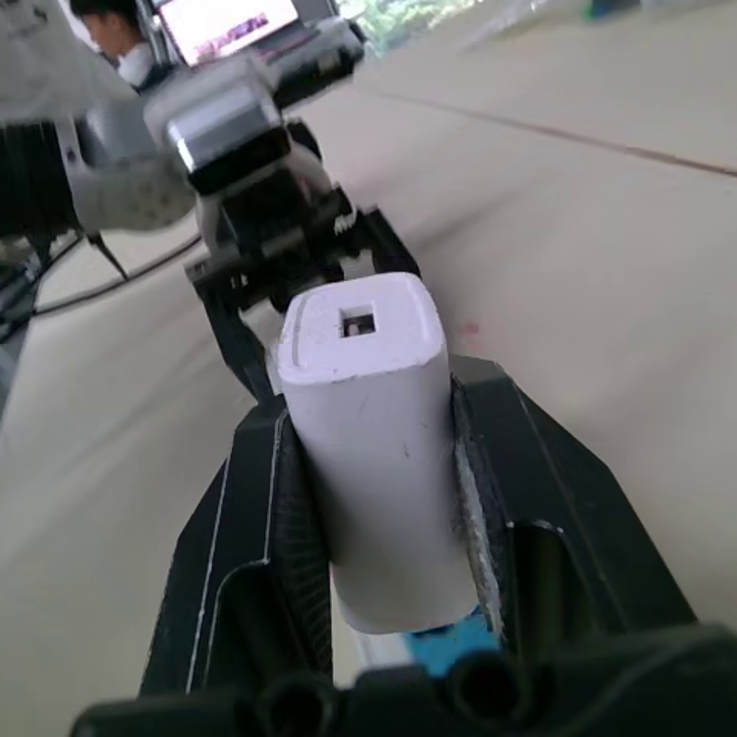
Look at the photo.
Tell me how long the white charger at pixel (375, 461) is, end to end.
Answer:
I make the white charger at pixel (375, 461) about 54 mm.
